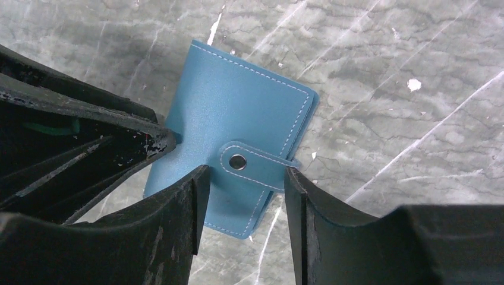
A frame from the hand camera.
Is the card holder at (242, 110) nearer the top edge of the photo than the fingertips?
Yes.
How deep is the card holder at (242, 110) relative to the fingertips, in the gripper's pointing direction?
2.6 cm along the approach axis.
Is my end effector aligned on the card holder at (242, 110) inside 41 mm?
Yes.
